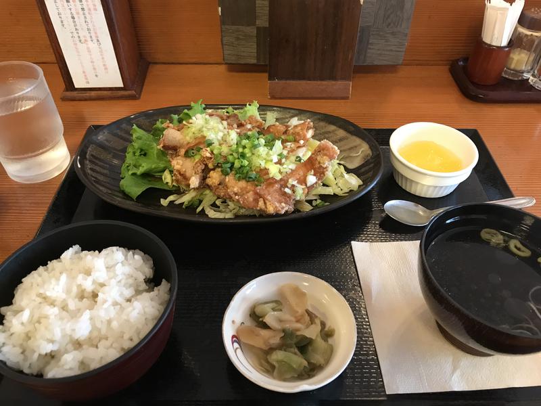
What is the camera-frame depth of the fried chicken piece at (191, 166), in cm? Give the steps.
Edge pixels: (170, 161), (212, 161)
True size parallel to the image plane ≈ 4.2 cm
Size in the image = 212 - 170 = 42 px
Focal length ≈ 430 px
Depth = focal length · true size / size in the image = 430 · 4.2 / 42 = 43.0 cm
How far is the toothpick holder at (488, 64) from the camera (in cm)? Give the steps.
Edge pixels: (480, 38), (472, 83)
True size parallel to the image plane ≈ 6.1 cm
Size in the image = √((480 - 472)² + (83 - 38)²) = 46 px
Depth = focal length · true size / size in the image = 430 · 6.1 / 46 = 57.0 cm
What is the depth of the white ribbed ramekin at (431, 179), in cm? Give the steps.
Edge pixels: (389, 158), (478, 158)
True size parallel to the image plane ≈ 9.1 cm
Size in the image = 478 - 389 = 89 px
Depth = focal length · true size / size in the image = 430 · 9.1 / 89 = 44.0 cm
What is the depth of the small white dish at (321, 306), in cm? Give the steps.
Edge pixels: (221, 332), (356, 332)
True size parallel to the image plane ≈ 9.8 cm
Size in the image = 356 - 221 = 135 px
Depth = focal length · true size / size in the image = 430 · 9.8 / 135 = 31.2 cm
